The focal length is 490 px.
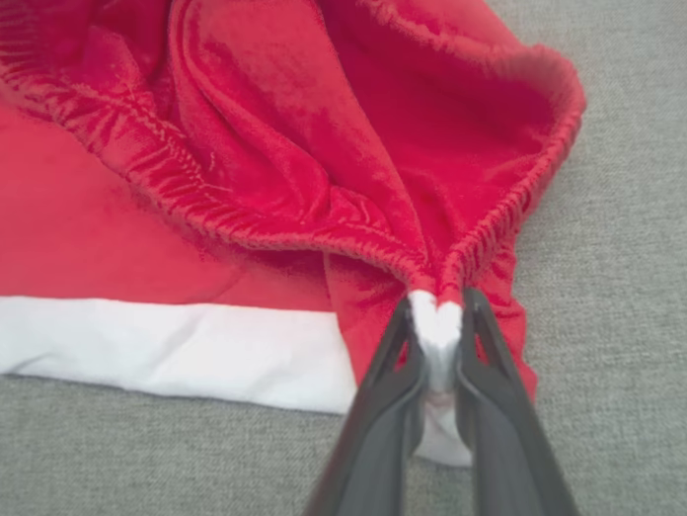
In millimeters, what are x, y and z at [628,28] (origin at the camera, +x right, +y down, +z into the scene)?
(96, -79, 151)

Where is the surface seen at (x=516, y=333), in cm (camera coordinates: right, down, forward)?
(4.4, 2.0, 12.0)

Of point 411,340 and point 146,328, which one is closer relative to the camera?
point 411,340

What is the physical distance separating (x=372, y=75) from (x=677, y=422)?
0.125 metres

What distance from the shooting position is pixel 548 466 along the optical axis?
0.060m

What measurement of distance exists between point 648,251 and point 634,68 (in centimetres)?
6.5

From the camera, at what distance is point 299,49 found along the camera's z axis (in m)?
0.134

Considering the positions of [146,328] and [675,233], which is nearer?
[675,233]

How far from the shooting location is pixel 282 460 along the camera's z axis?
131 millimetres

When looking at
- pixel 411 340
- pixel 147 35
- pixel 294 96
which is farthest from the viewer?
pixel 147 35

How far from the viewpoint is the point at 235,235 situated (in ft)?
0.451

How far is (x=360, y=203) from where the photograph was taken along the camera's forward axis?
0.133m

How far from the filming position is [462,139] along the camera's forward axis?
0.139 m

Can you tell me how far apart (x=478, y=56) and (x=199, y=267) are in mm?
99

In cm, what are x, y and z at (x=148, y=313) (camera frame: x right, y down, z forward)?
(-5.4, 1.6, 14.9)

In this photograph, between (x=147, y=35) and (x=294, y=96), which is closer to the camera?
(x=294, y=96)

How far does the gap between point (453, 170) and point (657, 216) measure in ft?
0.195

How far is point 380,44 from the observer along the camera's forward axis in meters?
0.136

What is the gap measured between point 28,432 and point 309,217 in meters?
0.102

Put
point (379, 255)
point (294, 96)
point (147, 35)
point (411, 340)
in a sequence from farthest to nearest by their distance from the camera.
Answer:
point (147, 35)
point (294, 96)
point (379, 255)
point (411, 340)

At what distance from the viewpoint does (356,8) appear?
0.132 metres

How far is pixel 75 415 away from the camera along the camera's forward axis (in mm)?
151

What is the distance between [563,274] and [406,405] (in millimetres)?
74
